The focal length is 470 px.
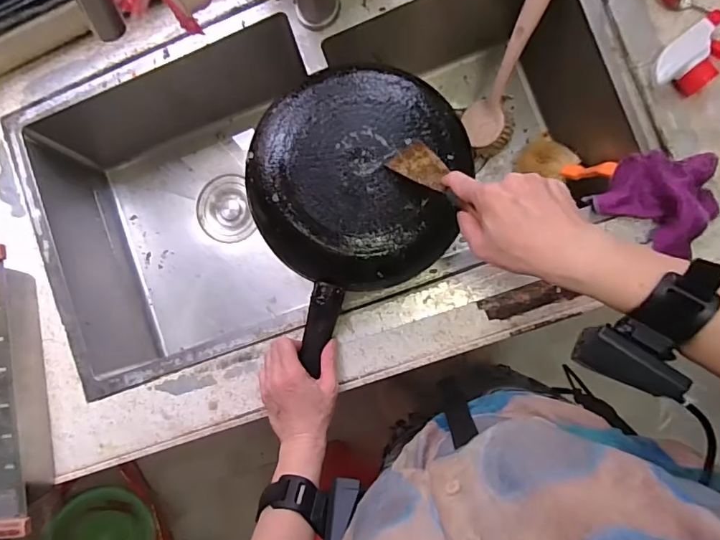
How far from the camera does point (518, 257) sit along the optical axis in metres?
0.375

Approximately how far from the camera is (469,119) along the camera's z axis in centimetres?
75.1

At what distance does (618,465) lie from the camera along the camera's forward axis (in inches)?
10.61

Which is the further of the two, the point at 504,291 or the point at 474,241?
the point at 504,291

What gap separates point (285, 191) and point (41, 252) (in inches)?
14.26

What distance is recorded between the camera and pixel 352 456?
49.88 inches

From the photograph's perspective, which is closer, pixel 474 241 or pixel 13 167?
pixel 474 241

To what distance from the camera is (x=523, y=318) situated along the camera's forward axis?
55.0 cm

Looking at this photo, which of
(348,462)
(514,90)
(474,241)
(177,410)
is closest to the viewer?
(474,241)

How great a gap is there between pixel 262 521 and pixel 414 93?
1.547 feet

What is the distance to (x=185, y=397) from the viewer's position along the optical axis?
1.870ft

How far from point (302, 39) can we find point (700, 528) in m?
0.609

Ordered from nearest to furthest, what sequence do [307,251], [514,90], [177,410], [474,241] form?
[474,241] → [307,251] → [177,410] → [514,90]

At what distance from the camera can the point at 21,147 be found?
0.621 meters

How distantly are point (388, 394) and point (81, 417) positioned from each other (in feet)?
2.792

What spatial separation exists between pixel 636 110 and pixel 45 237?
2.438 ft

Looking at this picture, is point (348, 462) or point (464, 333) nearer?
point (464, 333)

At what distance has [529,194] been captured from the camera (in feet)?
1.258

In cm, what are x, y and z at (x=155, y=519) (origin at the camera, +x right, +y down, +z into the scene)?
(-59.4, 72.5, 127.0)

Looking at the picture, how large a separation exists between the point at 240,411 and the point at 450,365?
861 mm

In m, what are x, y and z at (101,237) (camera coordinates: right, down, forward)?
(-0.408, -0.049, 0.719)

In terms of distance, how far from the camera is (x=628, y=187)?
555mm

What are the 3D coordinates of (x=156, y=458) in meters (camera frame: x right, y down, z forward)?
(-0.596, 0.553, 1.296)
